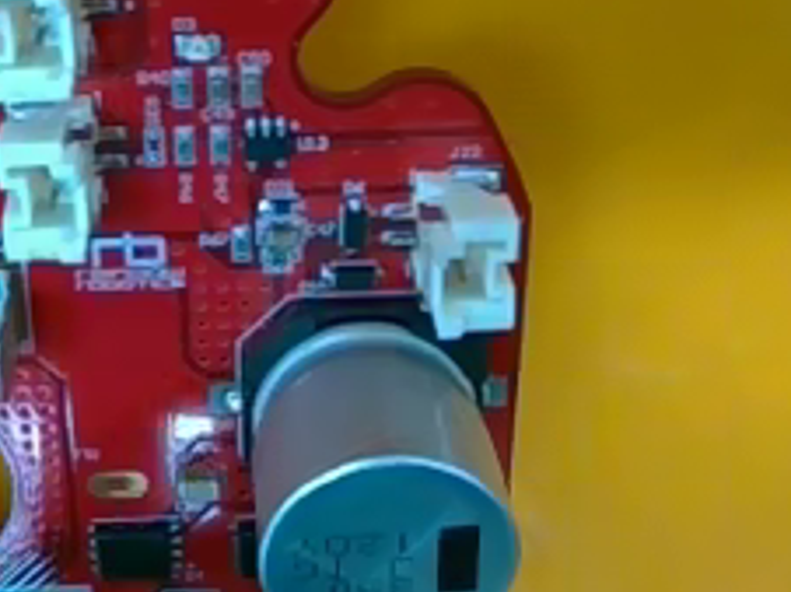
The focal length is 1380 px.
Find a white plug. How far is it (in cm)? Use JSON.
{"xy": [470, 253], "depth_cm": 9.7}
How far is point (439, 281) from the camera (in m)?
0.097
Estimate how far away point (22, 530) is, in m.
0.109
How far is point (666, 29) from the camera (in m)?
0.106
